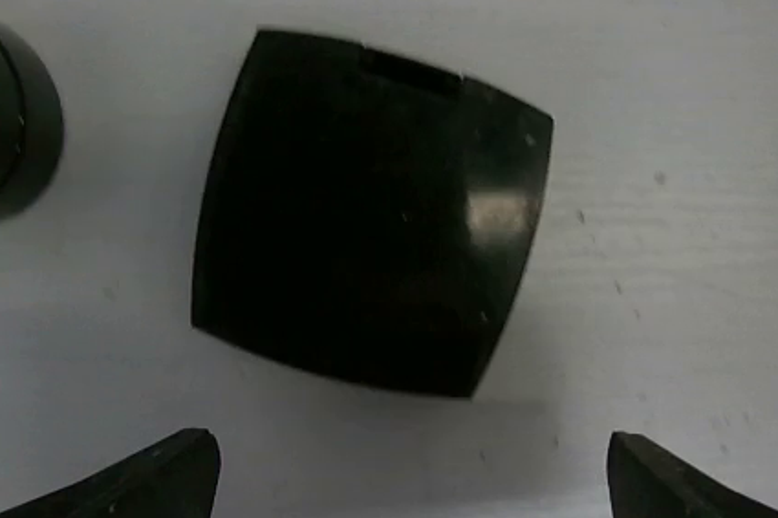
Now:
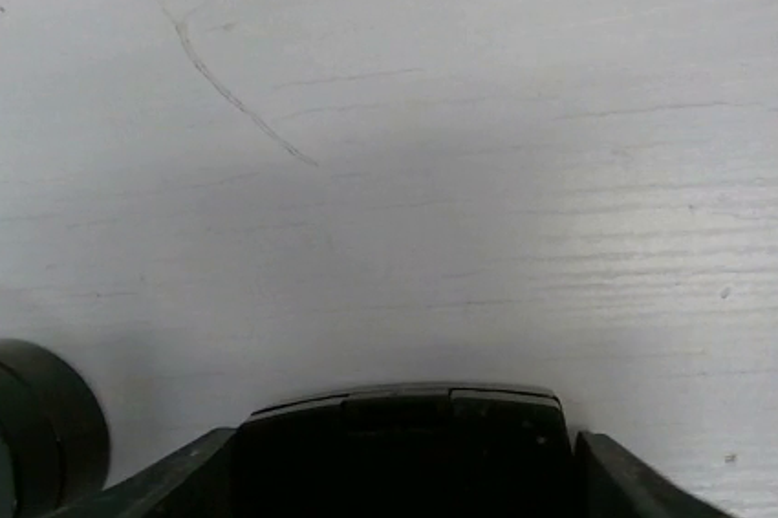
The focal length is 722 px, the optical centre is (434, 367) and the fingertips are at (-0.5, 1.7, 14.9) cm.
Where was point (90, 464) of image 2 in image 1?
[42, 161]
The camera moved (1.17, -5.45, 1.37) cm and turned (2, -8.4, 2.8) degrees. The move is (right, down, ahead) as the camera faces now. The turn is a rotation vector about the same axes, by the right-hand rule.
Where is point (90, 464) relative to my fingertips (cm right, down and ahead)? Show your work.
Same point in image 1: (42, 161)
Lens distortion: small
Corrected for the turn = (42, 161) rotated by (-2, 8.4, -2.8) degrees = (164, 216)
Parallax in y = 216 - 464 = -248 px
Pixels from centre = 216 - 367 = -151 px
Depth = (focal length · move down - pixels from centre · move ahead) / parallax = (722 · (-5.45) - (-151) · 1.37) / (-248) = (-3934.9 - (-206.87)) / (-248) = -3728.03 / (-248) = 15.0 cm
Right of the camera = (x - centre x) · depth / focal length = (90 - 434) · 15.0 / 722 = -7.1 cm
Down from the camera = (y - centre y) · depth / focal length = (464 - 367) · 15.0 / 722 = 2.0 cm
Offset = (right, down, depth) - fingertips = (-7.1, 2.0, 15.0) - (-0.5, 1.7, 14.9) = (-6.6, 0.3, 0.1) cm
Between the fingers? no
